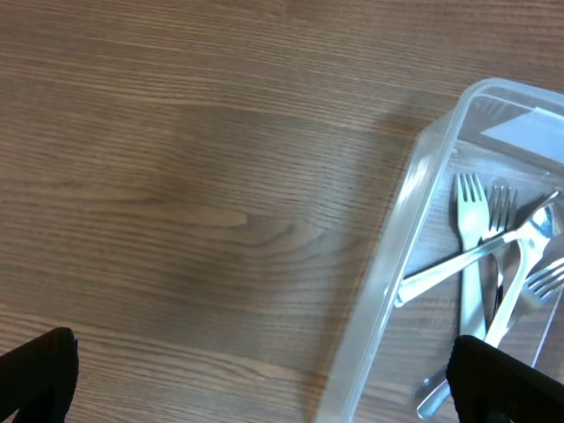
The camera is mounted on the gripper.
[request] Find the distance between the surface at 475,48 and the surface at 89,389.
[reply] The surface at 89,389 lies at a distance from the surface at 475,48 of about 17.8 inches.
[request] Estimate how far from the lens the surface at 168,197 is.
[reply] The surface at 168,197 is at a depth of 13.0 inches.
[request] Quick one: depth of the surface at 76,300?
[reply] Relative to the camera, the surface at 76,300 sits at a depth of 13.0 inches.
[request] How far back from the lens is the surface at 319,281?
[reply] The estimated depth of the surface at 319,281 from the camera is 13.1 inches.
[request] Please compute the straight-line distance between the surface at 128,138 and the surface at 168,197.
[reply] The real-world distance between the surface at 128,138 and the surface at 168,197 is approximately 2.5 inches.
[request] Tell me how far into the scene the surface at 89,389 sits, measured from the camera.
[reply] The range from the camera to the surface at 89,389 is 13.0 inches.
